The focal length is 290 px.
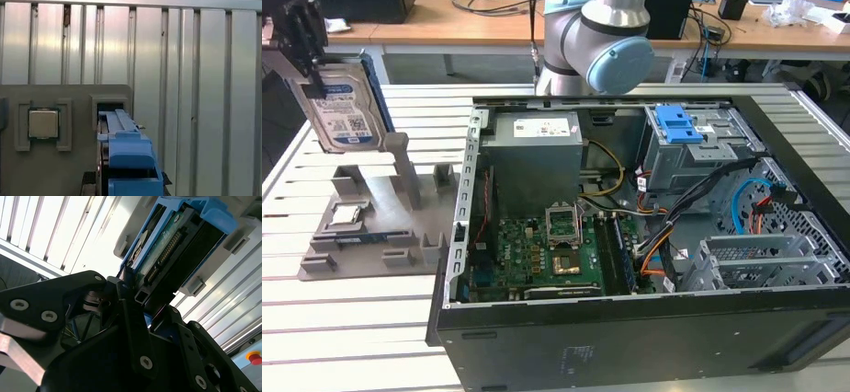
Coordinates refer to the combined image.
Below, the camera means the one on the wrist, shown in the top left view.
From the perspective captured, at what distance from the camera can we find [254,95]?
0.378 m

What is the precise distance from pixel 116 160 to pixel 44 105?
0.231 m

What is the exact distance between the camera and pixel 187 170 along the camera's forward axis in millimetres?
372

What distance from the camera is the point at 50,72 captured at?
0.345m

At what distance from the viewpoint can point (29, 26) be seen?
33.9cm

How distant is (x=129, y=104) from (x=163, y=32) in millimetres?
101

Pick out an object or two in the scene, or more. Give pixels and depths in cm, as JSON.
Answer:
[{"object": "disk", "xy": [127, 186], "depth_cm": 12.0}, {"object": "small square chip", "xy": [43, 123], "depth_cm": 32.7}]

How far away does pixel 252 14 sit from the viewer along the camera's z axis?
0.373 m

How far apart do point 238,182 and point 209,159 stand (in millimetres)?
45

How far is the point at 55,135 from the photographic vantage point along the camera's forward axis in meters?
0.330

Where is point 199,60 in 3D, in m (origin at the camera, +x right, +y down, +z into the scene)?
(0.083, -0.047, 0.366)

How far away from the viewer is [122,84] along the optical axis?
1.148 ft

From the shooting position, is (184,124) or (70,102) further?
(184,124)

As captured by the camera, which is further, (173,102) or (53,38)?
(173,102)

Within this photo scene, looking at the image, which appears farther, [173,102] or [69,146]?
[173,102]

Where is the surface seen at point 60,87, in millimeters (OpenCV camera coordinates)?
(-82, -13, 340)

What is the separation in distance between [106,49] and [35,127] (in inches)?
4.87

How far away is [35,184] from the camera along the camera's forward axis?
0.342 meters
